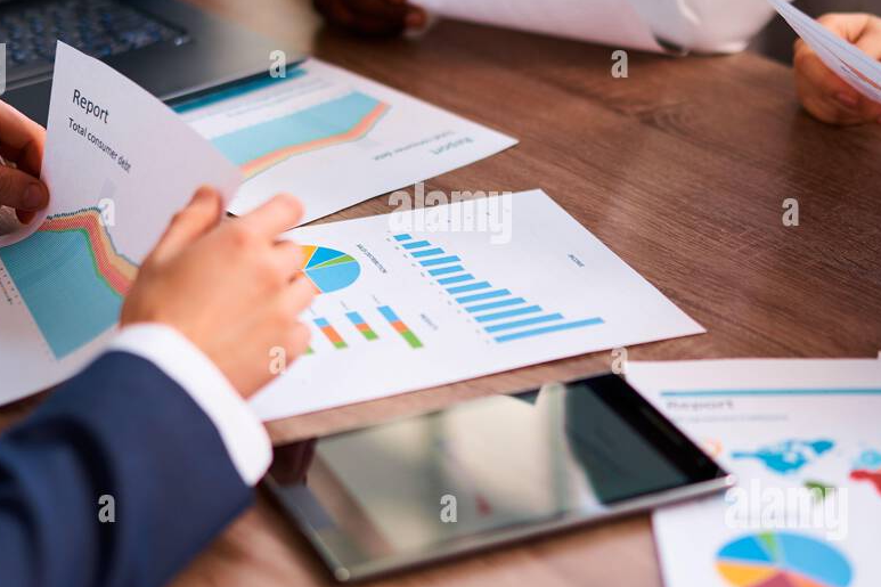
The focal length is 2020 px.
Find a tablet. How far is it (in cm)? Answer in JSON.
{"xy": [483, 477], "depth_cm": 94.3}
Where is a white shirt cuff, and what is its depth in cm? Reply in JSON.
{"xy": [203, 393], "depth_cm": 92.1}
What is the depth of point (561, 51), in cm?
142.7
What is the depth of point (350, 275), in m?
1.10
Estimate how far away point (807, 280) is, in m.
1.11
